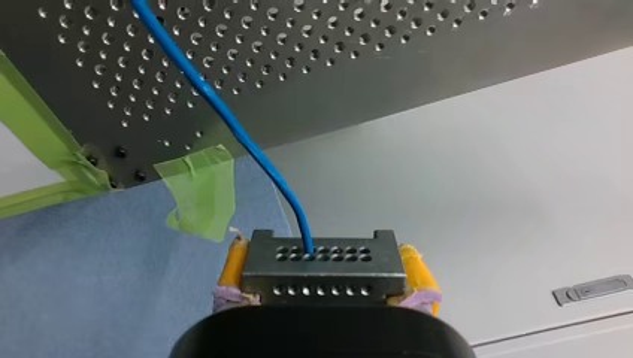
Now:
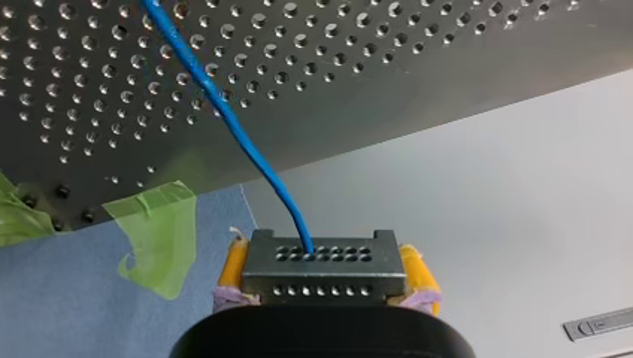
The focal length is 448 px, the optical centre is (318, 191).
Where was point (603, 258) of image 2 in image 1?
[591, 232]
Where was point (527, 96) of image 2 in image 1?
[522, 74]
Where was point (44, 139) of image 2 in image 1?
[110, 105]
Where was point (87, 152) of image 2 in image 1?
[145, 118]
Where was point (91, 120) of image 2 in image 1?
[152, 89]
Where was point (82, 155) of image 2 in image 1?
[141, 120]
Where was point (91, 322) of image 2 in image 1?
[127, 278]
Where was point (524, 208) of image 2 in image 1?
[519, 183]
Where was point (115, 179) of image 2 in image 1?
[167, 142]
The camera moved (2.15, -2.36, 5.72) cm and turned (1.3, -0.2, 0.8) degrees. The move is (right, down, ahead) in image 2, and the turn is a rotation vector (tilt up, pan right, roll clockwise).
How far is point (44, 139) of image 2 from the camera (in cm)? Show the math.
In image 1: (110, 105)
Lens distortion: small
With the camera's turn undone = (110, 105) rotated by (-1.3, 0.2, -0.8) degrees = (112, 119)
Parallax in x = 112 - 44 = 68 px
Pixels from centre = 112 - 318 = -206 px
Depth = (focal length * move right - pixels from centre * move ahead) / parallax = (448 * 2.15 - (-206) * 5.72) / 68 = (963.2 - (-1178.32)) / 68 = 2141.52 / 68 = 31.5 cm
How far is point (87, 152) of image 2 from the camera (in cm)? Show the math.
In image 1: (145, 118)
Lens distortion: small
With the camera's turn undone = (145, 118) rotated by (-1.3, 0.2, -0.8) degrees = (146, 131)
Parallax in x = 146 - 87 = 59 px
Pixels from centre = 146 - 318 = -172 px
Depth = (focal length * move right - pixels from centre * move ahead) / parallax = (448 * 2.15 - (-172) * 5.72) / 59 = (963.2 - (-983.84)) / 59 = 1947.04 / 59 = 33.0 cm
